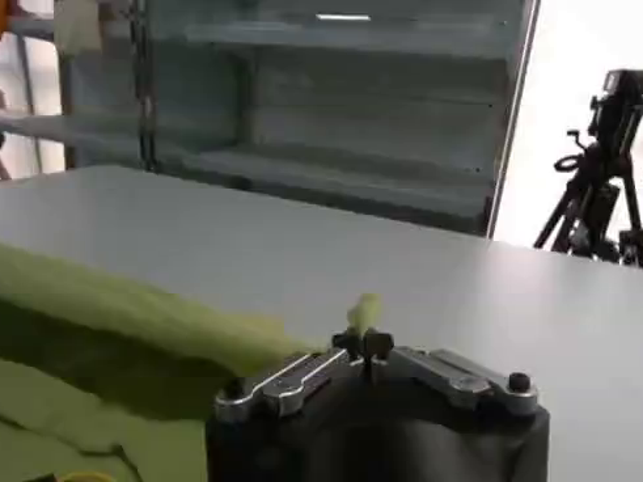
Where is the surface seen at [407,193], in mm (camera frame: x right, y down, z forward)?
(220, -121, 1091)

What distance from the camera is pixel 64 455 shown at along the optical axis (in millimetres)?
249

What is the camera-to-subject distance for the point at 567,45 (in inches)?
48.26

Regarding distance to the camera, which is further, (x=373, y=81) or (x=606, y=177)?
(x=373, y=81)

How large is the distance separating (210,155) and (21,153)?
6.206ft

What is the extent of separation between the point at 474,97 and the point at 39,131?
152.9 cm

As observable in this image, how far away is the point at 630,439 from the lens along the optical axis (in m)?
0.270

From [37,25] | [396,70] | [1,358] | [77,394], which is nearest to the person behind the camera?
[77,394]

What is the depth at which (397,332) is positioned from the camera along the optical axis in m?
0.378

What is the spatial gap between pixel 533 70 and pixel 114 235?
4.044 ft

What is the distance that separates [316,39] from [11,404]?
1.022 metres

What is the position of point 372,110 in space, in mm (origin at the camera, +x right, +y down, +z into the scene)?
(172, -432, 1442)

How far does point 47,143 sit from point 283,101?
5.628 ft

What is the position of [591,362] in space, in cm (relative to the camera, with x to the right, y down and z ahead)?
(22.8, 10.2, 34.7)

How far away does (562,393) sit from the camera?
1.019 ft

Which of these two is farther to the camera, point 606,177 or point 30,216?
point 606,177

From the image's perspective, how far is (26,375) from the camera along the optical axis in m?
0.309

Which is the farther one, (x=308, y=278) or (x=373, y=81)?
(x=373, y=81)

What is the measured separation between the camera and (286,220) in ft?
2.114

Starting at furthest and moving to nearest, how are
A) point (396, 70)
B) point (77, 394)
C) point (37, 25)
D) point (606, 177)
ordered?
point (37, 25)
point (396, 70)
point (606, 177)
point (77, 394)

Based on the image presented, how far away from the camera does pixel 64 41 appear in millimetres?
1444

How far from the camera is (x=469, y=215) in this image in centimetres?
103.3

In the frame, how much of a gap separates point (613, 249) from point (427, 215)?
1.810ft
